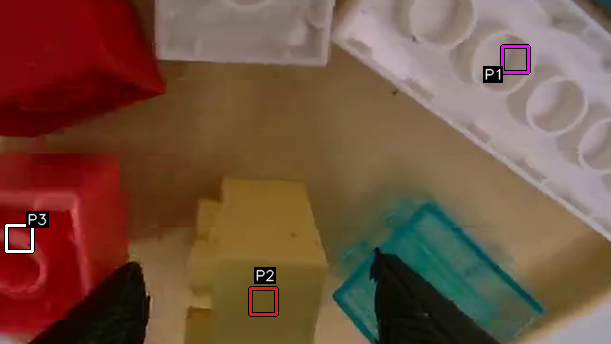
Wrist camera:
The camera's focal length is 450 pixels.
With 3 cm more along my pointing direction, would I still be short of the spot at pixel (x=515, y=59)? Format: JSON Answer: {"estimate": false}
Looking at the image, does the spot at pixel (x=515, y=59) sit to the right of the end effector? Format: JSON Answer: {"estimate": true}
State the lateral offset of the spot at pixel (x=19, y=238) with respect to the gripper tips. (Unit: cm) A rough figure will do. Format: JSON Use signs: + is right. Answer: {"right_cm": -4}
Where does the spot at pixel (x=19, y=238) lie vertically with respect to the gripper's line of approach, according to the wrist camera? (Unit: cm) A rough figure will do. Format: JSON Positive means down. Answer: {"down_cm": -2}
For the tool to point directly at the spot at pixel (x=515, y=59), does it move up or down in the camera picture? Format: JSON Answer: {"estimate": "up"}
